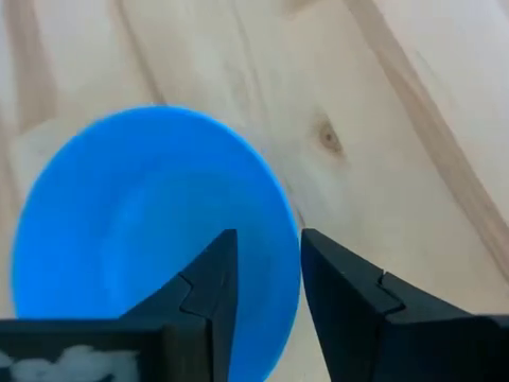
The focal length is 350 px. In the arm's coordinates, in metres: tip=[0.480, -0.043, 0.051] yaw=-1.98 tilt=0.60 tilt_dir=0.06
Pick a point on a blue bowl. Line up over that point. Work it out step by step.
Blue bowl: pixel (157, 179)
Going straight down, the gripper lands at: (301, 248)
Offset right in the picture: about -0.064 m
Offset up in the picture: about 0.032 m
Picture right, in the arm's axes = (cos(yaw), sin(yaw)) = (cos(-1.98), sin(-1.98)) = (-0.398, -0.917)
Picture up, in the arm's axes = (-sin(yaw), cos(yaw)) = (0.917, -0.398)
Move = offset right * picture right + offset up * picture up = -0.064 * (-0.398, -0.917) + 0.032 * (0.917, -0.398) = (0.055, 0.046) m
Goal = tip + move = (0.480, -0.043) + (0.055, 0.046) = (0.535, 0.003) m
Length of the move = sqrt(0.055^2 + 0.046^2) = 0.072 m
Lined up already (within 0.02 m)? 0.072 >= 0.02, so no
